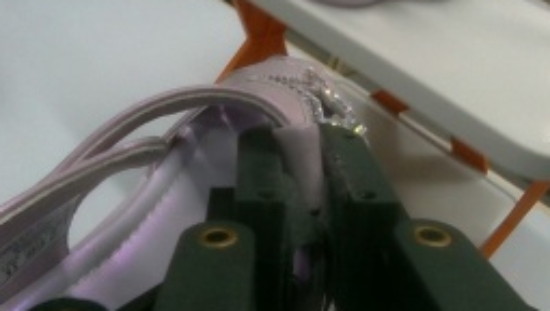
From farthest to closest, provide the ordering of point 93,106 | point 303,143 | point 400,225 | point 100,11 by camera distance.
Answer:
1. point 100,11
2. point 93,106
3. point 303,143
4. point 400,225

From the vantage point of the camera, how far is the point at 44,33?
46.7cm

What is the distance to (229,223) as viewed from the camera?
0.074 m

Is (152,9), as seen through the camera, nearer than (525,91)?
No

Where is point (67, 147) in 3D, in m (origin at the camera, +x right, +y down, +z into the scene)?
(-0.162, -0.006, 0.359)

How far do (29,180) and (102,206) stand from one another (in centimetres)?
5.6

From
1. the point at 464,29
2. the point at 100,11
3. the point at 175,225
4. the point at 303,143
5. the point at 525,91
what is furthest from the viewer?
the point at 100,11

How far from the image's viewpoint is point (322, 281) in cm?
8.7

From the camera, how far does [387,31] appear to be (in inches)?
9.52

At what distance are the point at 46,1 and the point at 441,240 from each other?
0.562 meters

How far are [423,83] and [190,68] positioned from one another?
13.01 inches

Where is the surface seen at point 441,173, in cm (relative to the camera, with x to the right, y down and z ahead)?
(15.6, 1.7, 45.1)

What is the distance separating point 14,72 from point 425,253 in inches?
17.14

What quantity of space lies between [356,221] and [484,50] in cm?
22.0

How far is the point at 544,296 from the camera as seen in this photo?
0.382 metres

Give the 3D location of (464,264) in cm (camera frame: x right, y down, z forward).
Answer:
(2.6, 1.5, 6.6)

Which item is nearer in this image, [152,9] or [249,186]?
[249,186]

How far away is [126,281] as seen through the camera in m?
0.139

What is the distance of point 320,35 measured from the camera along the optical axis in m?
0.233

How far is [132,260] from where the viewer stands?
0.146 meters

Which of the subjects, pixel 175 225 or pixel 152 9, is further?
pixel 152 9

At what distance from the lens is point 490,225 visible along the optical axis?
1.359ft

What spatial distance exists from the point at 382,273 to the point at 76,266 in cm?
9.6
